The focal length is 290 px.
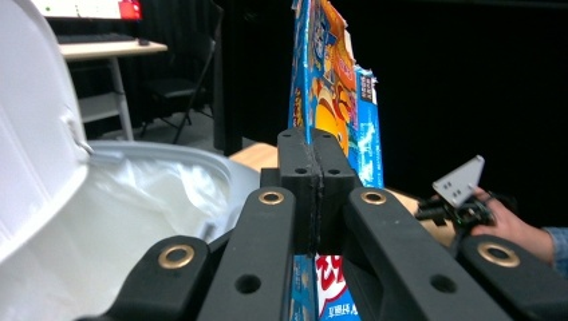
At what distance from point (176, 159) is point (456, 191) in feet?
1.369

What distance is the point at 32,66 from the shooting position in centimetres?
18.6

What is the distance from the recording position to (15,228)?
0.177 metres

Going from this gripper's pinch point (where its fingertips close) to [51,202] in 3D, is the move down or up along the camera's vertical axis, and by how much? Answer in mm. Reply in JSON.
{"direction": "down", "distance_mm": 34}

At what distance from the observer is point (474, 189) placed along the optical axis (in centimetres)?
44.0

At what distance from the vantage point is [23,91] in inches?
7.12

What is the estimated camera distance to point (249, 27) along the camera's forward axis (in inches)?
59.27

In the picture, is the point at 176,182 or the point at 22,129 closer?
the point at 22,129

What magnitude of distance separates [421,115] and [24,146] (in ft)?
3.774

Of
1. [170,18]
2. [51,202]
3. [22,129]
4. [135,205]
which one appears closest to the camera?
[22,129]

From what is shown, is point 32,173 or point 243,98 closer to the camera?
point 32,173

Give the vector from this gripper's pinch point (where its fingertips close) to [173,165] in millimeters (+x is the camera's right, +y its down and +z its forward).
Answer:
(-94, 8, 126)

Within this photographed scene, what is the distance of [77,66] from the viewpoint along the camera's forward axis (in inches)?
72.81

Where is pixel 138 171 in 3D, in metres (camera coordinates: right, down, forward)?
(-0.118, 0.009, 0.235)

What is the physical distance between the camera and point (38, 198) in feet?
0.630

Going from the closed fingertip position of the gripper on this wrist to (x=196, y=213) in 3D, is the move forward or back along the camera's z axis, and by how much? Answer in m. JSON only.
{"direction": "forward", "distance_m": 0.111}

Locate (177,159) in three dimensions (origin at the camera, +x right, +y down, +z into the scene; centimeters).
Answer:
(-8.6, -0.1, 23.4)

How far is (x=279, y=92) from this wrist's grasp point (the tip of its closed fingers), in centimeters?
147.5

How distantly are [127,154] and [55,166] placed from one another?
0.048 meters

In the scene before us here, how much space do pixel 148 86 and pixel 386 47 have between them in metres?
1.686

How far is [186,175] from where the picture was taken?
22.8cm

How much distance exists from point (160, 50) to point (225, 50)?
434 millimetres

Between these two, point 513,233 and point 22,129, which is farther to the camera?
point 513,233

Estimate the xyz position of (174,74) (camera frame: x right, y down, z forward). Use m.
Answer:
(-0.890, -0.706, 2.359)

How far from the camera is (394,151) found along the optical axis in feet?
3.976

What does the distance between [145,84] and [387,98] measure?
1737mm

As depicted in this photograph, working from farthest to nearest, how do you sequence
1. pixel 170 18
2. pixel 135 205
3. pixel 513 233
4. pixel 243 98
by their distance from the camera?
pixel 170 18 → pixel 243 98 → pixel 513 233 → pixel 135 205
